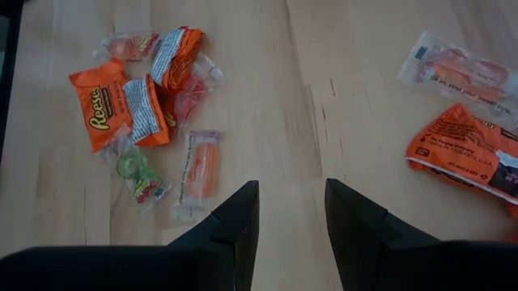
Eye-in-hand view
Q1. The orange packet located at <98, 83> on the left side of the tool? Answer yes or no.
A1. Yes

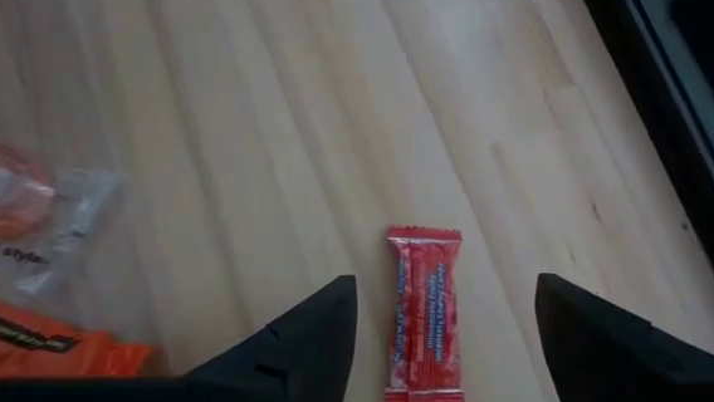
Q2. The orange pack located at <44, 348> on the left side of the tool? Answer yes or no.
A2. Yes

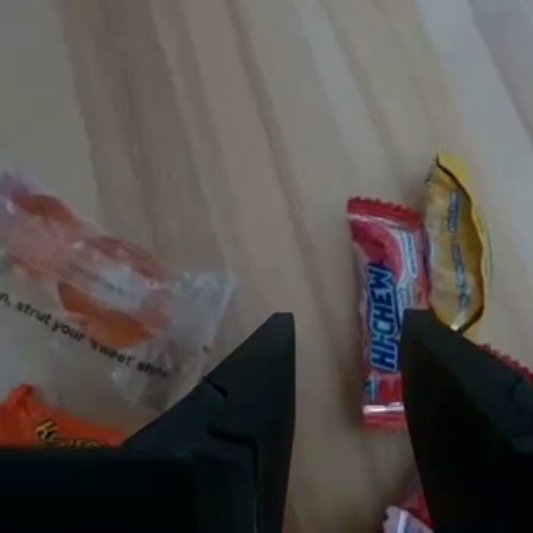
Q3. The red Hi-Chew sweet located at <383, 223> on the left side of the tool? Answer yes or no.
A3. No

